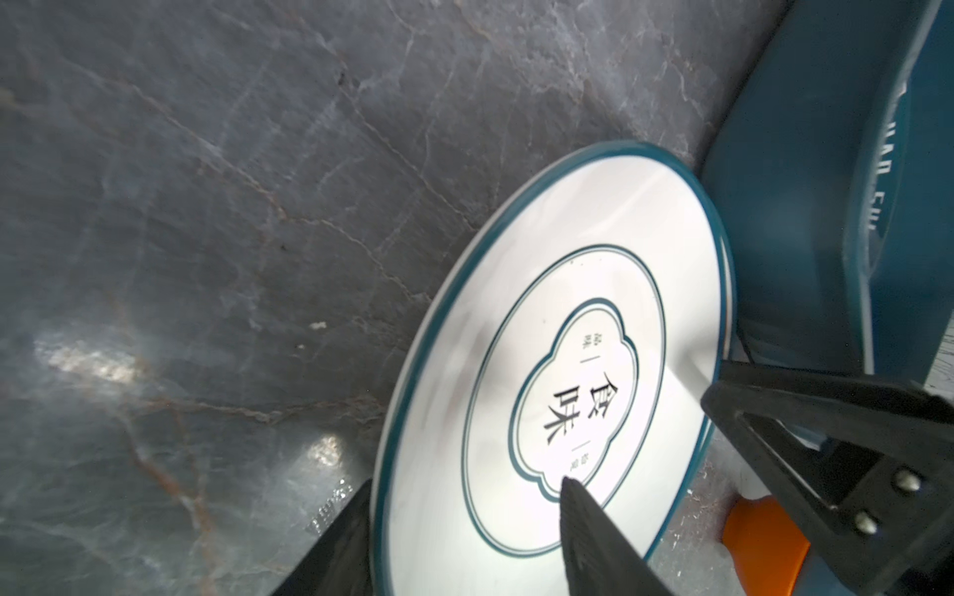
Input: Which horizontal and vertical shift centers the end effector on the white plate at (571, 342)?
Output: Right by 4.0 centimeters and up by 1.5 centimeters.
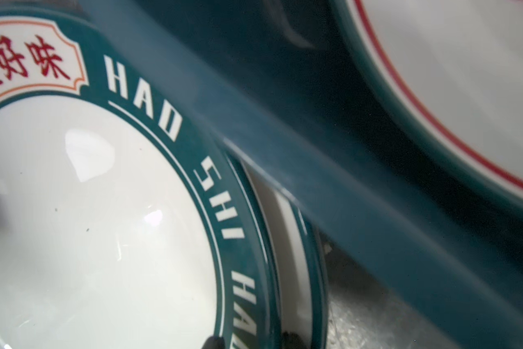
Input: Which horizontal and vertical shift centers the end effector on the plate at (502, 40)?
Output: Right by 6.8 centimeters and up by 8.8 centimeters.
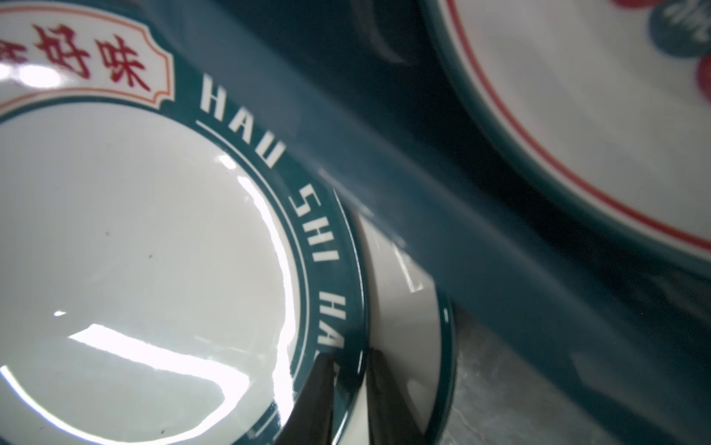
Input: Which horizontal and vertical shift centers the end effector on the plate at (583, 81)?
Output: Right by 5.9 centimeters and up by 8.9 centimeters.
